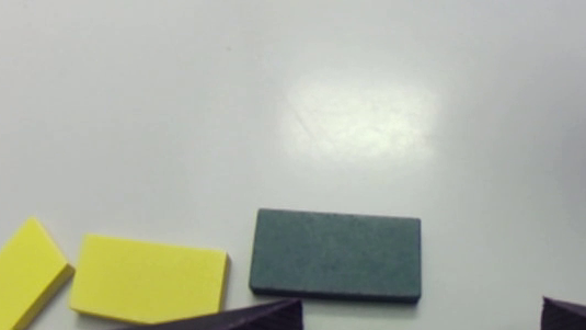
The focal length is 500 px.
Query: In this picture, how far from the camera is the green brick near [334, 255]?
Result: 12.2cm
Query: distance camera pixel [314, 270]
Result: 12.0cm
Query: Tell me which of pixel [405, 30] and pixel [492, 279] is more distant from the lens.
Result: Pixel [405, 30]
Query: Please determine whether pixel [13, 132] is closer to the camera than pixel [378, 273]. True or false?
Result: False
Query: Need depth of pixel [404, 129] from the camera.
Result: 14.3cm
Query: Along the viewing direction, how far away is pixel [273, 240]?
Result: 12.5cm
